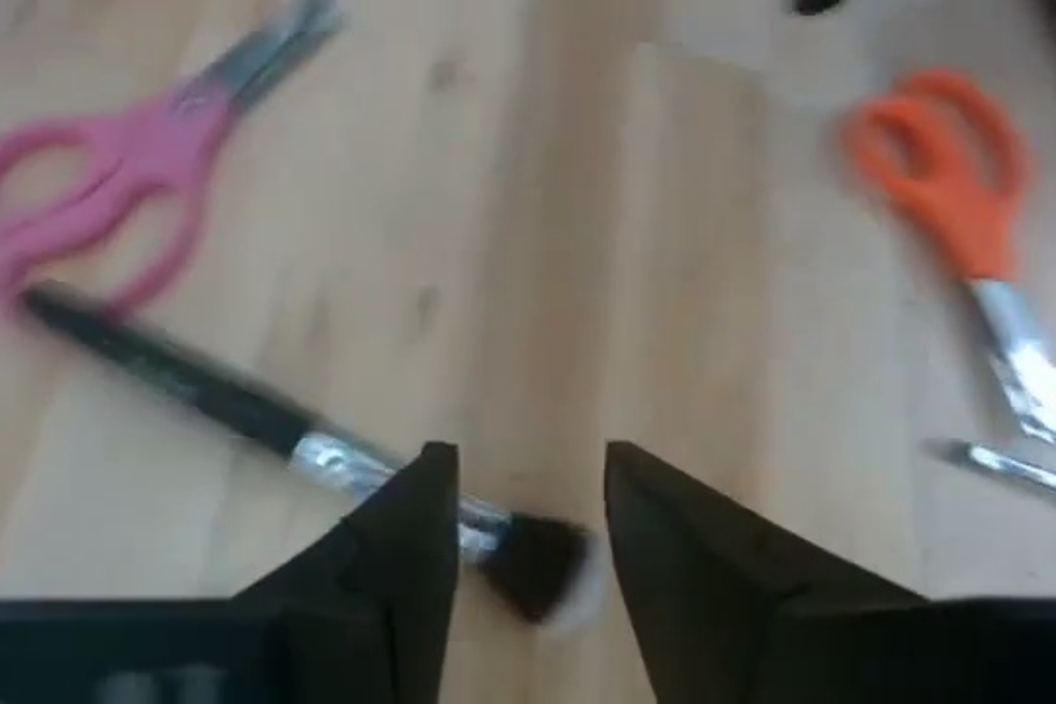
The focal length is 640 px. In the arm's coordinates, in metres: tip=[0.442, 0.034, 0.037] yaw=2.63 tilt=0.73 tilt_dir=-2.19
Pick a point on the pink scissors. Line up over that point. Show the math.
Pink scissors: pixel (106, 167)
Going straight down, the gripper lands at: (508, 508)
Gap right in the image ~ -0.107 m
Gap up in the image ~ 0.087 m
Image right, in the arm's axes = (cos(yaw), sin(yaw)) = (cos(2.63), sin(2.63)) = (-0.872, 0.490)
Image up, in the arm's axes = (-sin(yaw), cos(yaw)) = (-0.490, -0.872)
Move = gap right * image right + gap up * image up = -0.107 * (-0.872, 0.490) + 0.087 * (-0.490, -0.872) = (0.051, -0.128) m
Target = tip + move = (0.442, 0.034) + (0.051, -0.128) = (0.493, -0.094) m
Distance to move = sqrt(0.051**2 + (-0.128)**2) = 0.138 m
Lined up before the move (within 0.02 m)? 0.138 >= 0.02, so no
